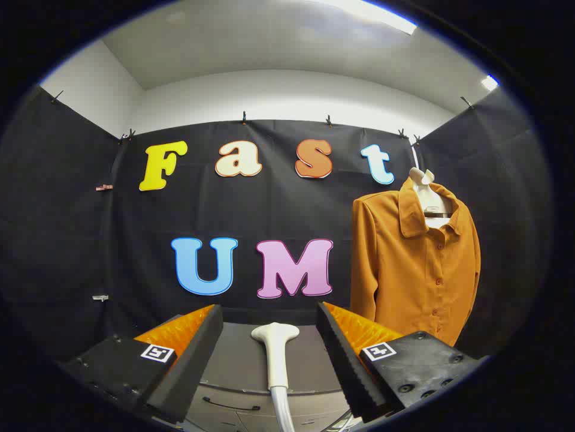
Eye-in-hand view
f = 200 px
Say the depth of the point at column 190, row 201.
92 cm
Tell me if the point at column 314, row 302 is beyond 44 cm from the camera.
yes
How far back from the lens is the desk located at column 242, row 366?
29 cm
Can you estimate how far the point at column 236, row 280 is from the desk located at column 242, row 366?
60 cm
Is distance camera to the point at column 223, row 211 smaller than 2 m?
yes
